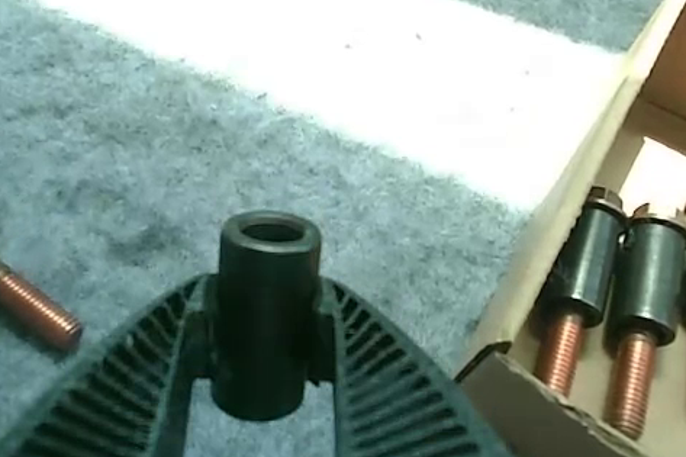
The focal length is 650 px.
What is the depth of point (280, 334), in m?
0.119
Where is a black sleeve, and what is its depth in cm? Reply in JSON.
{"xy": [267, 257], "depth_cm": 11.5}
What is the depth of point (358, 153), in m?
0.233
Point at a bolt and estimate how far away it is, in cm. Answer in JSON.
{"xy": [29, 308], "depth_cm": 18.8}
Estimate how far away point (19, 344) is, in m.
0.188
